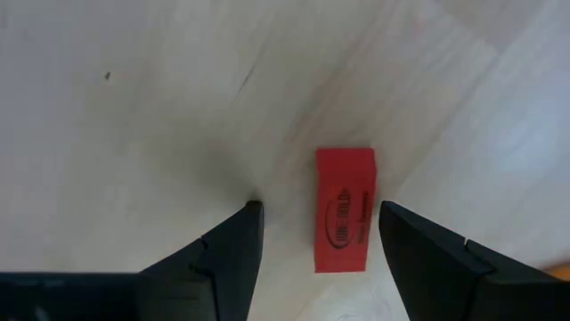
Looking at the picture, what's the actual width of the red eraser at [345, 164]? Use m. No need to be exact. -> The span of the red eraser at [345, 164] from edge to edge is 0.02 m.
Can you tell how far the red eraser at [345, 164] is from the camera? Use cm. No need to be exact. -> The depth of the red eraser at [345, 164] is 10 cm.
